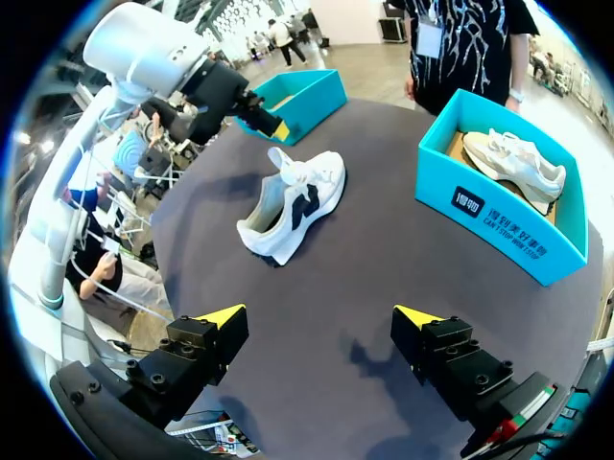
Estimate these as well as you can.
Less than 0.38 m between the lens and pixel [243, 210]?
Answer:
No
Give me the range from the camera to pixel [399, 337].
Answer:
The z-distance from the camera to pixel [399, 337] is 0.100 m.
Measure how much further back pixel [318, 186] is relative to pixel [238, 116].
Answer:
With pixel [238, 116] set to zero depth, pixel [318, 186] sits at 0.156 m.
